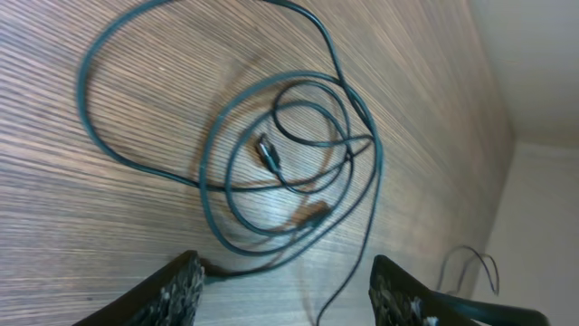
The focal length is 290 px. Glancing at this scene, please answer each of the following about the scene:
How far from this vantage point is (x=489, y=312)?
0.193 m

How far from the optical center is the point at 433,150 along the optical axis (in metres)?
0.446

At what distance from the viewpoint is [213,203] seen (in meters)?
0.202

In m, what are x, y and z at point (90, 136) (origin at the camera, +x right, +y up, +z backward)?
(-0.100, 0.014, -0.146)

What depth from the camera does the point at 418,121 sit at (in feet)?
1.287

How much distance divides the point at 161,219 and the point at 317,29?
7.33 inches

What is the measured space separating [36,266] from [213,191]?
0.098m

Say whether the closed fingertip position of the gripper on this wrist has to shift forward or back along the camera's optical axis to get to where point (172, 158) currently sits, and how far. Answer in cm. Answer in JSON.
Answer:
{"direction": "forward", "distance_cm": 8.2}

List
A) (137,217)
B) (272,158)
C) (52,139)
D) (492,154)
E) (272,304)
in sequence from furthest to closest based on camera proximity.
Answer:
(492,154), (272,304), (272,158), (137,217), (52,139)

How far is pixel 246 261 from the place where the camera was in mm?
232

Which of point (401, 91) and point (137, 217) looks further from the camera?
point (401, 91)

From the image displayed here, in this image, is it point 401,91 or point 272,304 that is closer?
point 272,304

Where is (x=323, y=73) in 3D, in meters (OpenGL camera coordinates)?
(0.029, 0.078, -0.253)

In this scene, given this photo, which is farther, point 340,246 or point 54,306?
point 340,246

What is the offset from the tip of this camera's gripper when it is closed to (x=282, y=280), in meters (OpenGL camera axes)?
(-0.006, -0.071, -0.169)

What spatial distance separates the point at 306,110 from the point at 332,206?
4.08 inches

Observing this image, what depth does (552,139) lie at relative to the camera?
77.5cm

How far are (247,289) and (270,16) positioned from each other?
209mm

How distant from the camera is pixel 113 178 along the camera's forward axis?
157 mm

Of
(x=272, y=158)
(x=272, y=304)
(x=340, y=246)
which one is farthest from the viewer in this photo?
(x=340, y=246)

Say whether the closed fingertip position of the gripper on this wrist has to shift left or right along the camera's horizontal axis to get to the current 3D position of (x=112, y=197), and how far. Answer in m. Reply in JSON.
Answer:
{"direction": "left", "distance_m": 0.096}

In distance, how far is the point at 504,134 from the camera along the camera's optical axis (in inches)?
28.90

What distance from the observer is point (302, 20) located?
0.743 feet

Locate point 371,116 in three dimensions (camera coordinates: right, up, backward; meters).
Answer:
(0.087, 0.051, -0.313)

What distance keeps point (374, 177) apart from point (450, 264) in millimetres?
419

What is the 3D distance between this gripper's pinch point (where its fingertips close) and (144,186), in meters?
0.113

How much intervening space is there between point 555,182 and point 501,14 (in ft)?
1.875
